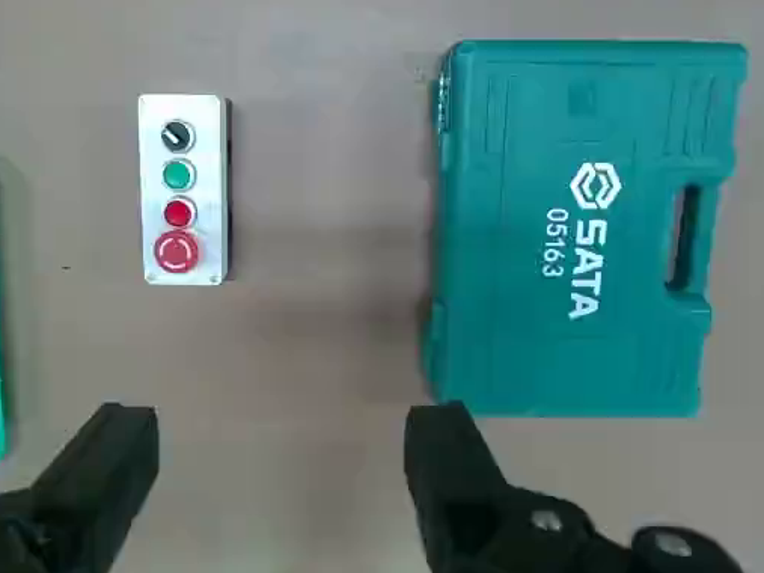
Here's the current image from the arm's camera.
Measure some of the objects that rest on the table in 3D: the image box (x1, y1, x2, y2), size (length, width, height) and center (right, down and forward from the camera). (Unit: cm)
1. teal plastic tool case: [423, 41, 747, 416]; [33.1, 25.3, 7.6]; [17.2, -5.2, 56.3] cm

